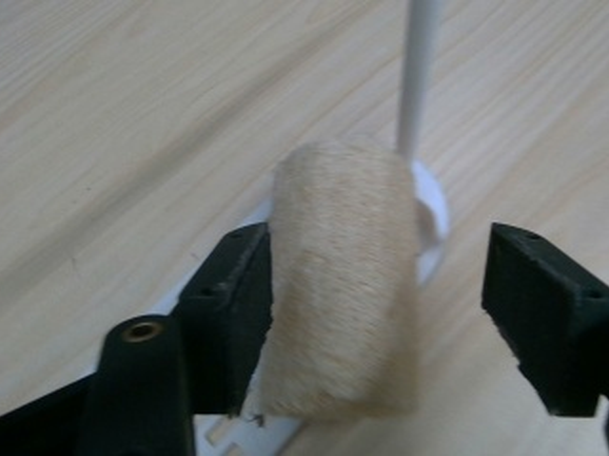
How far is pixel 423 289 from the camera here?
0.157 meters

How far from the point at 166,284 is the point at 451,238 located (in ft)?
0.386

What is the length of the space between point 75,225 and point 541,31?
0.241 m

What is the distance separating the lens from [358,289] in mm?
124

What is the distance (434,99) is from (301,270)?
0.377 ft

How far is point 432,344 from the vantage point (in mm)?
149

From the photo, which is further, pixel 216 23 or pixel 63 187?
pixel 216 23

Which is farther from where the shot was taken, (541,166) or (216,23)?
(216,23)

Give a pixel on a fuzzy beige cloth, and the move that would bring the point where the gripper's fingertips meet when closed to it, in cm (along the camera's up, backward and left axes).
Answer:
(343, 285), offset (-1.0, -1.2, 0.8)

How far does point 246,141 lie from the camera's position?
0.195m

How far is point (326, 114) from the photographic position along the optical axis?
19.5 centimetres

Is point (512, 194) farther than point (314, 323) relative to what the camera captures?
Yes

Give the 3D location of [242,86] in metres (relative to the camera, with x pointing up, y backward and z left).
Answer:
(0.070, -0.208, 0.030)

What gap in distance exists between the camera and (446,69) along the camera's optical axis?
196 mm

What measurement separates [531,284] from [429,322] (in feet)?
0.258

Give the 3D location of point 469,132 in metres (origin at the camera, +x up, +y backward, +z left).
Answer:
(0.044, -0.181, -0.075)

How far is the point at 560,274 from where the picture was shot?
0.071m

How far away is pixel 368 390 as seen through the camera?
0.384 feet
